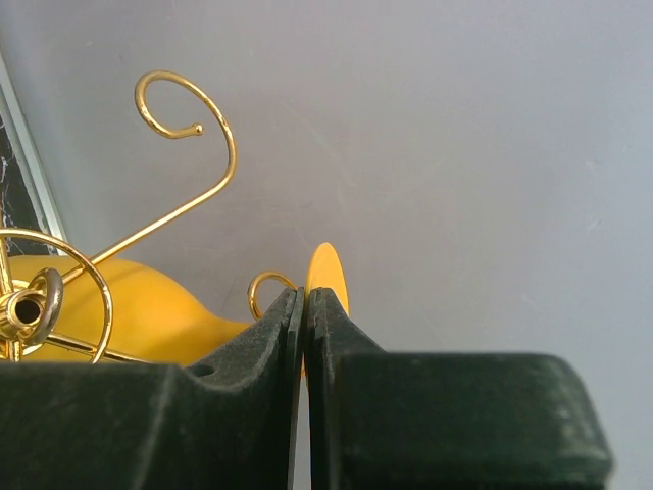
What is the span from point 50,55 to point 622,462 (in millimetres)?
608

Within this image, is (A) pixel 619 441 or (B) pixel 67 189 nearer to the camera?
(A) pixel 619 441

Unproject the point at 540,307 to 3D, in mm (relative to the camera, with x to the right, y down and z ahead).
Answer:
(130, 36, 243)

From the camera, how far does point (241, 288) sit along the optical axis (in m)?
0.357

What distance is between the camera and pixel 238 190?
1.100ft

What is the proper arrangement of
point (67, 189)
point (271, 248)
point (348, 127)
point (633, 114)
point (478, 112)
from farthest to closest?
point (67, 189), point (271, 248), point (348, 127), point (478, 112), point (633, 114)

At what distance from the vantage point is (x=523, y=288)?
0.245 m

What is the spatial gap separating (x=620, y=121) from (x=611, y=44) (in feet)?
0.127

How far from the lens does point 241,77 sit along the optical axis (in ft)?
1.020

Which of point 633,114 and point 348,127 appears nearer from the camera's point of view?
point 633,114

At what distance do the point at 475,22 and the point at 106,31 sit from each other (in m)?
0.337

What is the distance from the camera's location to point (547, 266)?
236 millimetres

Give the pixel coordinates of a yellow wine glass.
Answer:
[133,306]

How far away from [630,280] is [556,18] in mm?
146

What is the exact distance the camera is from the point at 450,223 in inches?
10.13

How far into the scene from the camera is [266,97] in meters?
0.304

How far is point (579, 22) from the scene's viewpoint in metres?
0.205

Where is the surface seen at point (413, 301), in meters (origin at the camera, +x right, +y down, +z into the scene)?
(0.061, 0.037, 0.281)
